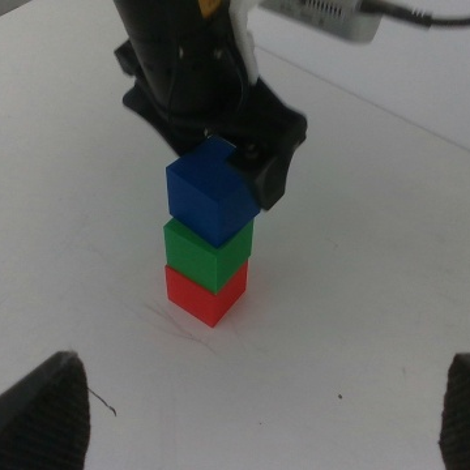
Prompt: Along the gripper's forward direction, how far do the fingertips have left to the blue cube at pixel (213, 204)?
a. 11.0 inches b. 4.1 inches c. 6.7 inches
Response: a.

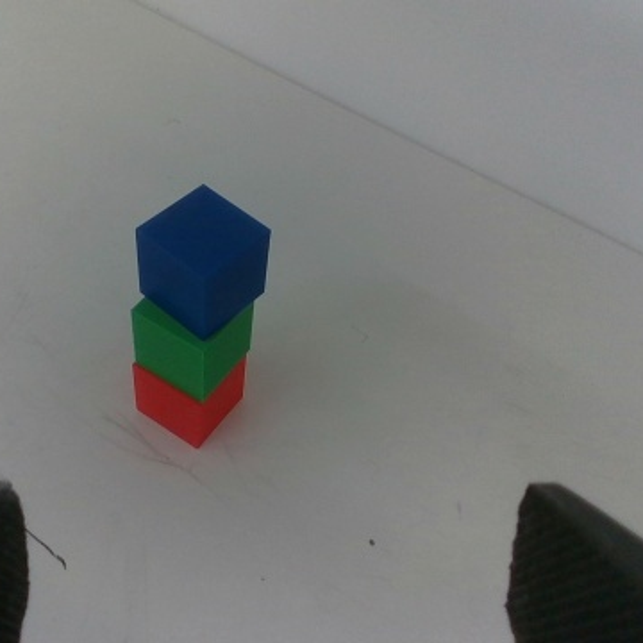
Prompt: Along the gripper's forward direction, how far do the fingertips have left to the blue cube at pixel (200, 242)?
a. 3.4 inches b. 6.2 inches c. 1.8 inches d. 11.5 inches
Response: d.

